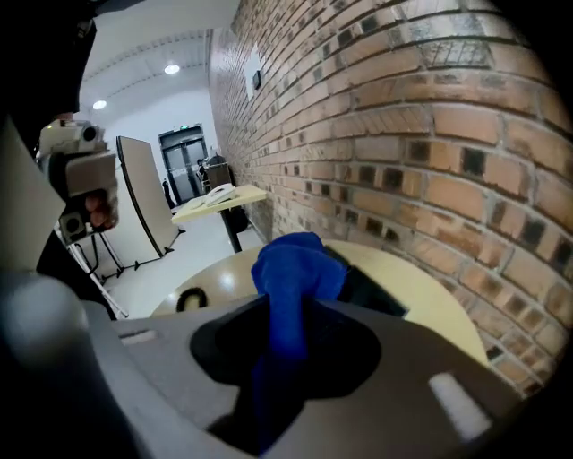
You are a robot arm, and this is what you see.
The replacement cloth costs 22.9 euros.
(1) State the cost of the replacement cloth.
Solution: The replacement cloth costs 22.9 euros.
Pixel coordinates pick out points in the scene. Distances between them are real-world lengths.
(2) How far are the spot at (311, 194) and the spot at (184, 235) from each other? A rough figure will do. Don't use digits.
Solution: two hundred sixty-eight centimetres
(3) Give me the direct distance from the spot at (182, 177) to the blue cloth @ (295, 264). A rough figure will do. Don't use digits.
Solution: five hundred ninety-eight centimetres
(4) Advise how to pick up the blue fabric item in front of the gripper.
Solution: Pinch a raised fold of the fabric gently between the jaws and lift it slowly.
(5) Measure the straight-line distance from the spot at (358, 254) to the spot at (404, 294). A rough figure will do. Don't use digits.
Solution: fourteen centimetres
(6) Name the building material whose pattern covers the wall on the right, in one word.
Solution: Brick
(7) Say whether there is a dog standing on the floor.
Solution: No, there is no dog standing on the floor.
